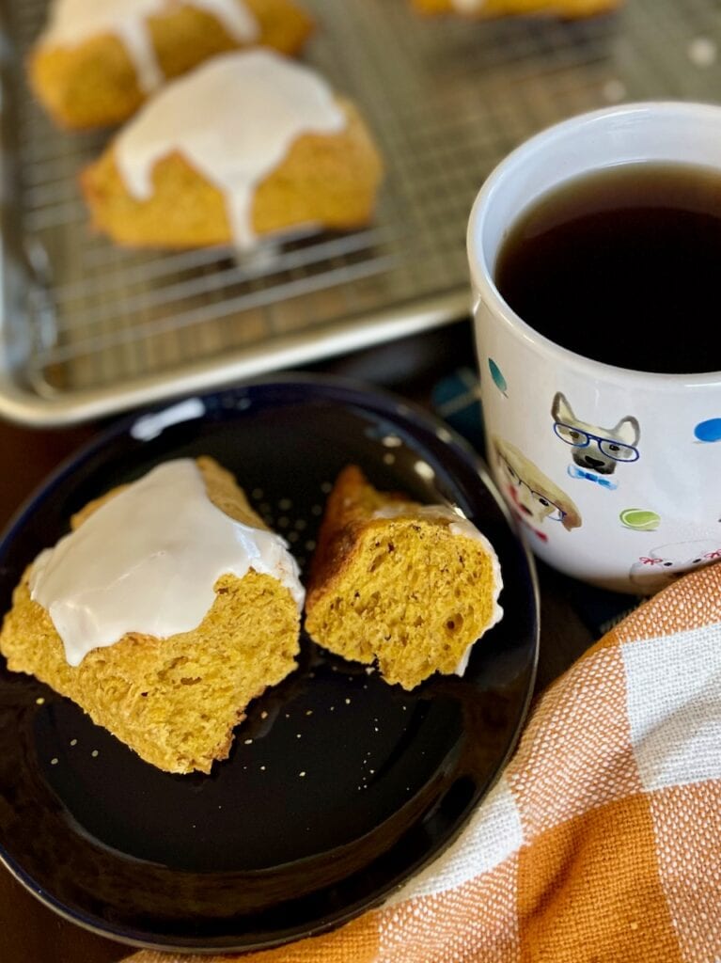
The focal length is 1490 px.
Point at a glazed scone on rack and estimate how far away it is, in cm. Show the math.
Pixel: (235, 160)
Endpoints: (85, 186), (368, 134)
Size in pixels = sqrt((368 - 85)^2 + (186 - 134)^2) = 288 px
True size ≈ 9.5 cm
Distance = focal length * true size / size in pixels = 1490 * 9.5 / 288 = 49.1 cm
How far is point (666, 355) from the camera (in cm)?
34.8
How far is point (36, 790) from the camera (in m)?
0.372
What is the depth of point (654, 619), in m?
0.368
